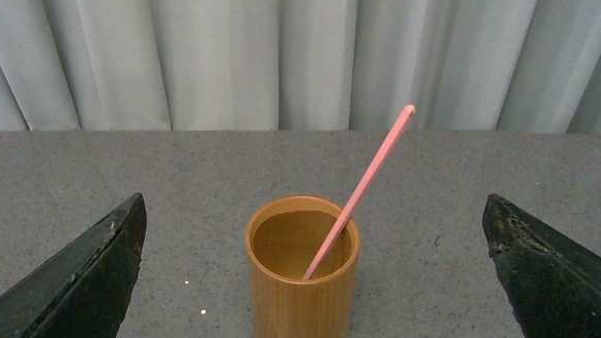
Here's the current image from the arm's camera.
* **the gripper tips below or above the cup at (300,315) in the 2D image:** Above.
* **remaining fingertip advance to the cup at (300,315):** 3.7 inches.
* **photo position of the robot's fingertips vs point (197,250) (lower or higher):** Higher.
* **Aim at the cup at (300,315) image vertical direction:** Down.
